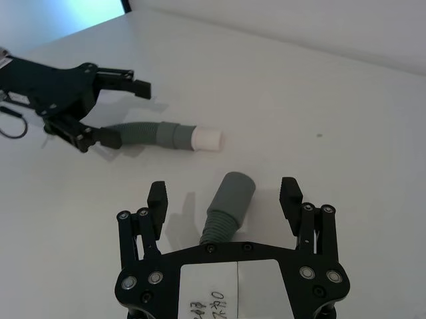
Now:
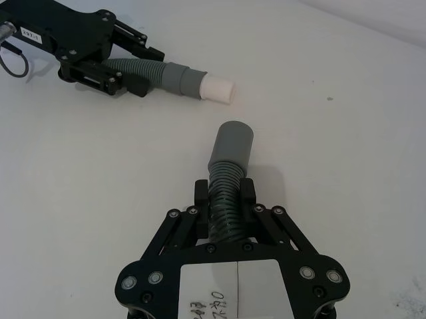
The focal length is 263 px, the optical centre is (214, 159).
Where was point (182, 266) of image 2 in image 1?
on the gripper
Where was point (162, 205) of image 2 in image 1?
hidden
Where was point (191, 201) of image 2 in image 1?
hidden
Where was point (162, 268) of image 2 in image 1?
on the gripper
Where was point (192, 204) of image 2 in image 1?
hidden
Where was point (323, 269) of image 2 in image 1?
on the gripper
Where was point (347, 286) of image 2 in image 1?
on the gripper
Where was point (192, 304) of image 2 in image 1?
on the gripper
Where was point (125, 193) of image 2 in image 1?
hidden
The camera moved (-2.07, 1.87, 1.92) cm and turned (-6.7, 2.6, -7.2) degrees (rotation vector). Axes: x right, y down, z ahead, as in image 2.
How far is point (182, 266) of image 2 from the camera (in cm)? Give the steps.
Match in image 1: it moves with the camera, so can't triangulate
Depth ≈ 10.6 cm
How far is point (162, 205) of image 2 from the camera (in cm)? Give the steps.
Match in image 1: hidden, so can't triangulate
Depth ≈ 19.6 cm
